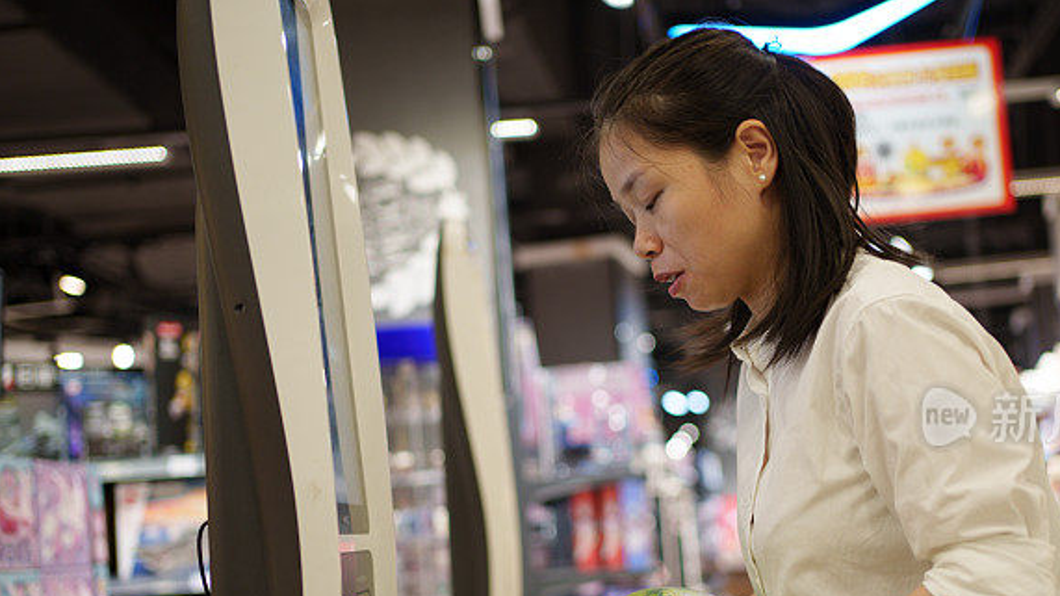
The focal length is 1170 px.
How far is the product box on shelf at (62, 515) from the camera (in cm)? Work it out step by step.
Edges: (59, 461), (64, 568)
Physical span ≈ 38.6 cm
Span in pixels = sqrt((64 - 59)^2 + (568 - 461)^2) = 107 px
Distance = focal length * physical span / span in pixels = 1170 * 38.6 / 107 = 422.1 cm
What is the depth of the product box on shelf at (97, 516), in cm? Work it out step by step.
Edges: (93, 468), (101, 566)
Physical span ≈ 38.2 cm
Span in pixels = sqrt((101 - 93)^2 + (566 - 468)^2) = 98 px
Distance = focal length * physical span / span in pixels = 1170 * 38.2 / 98 = 456.1 cm
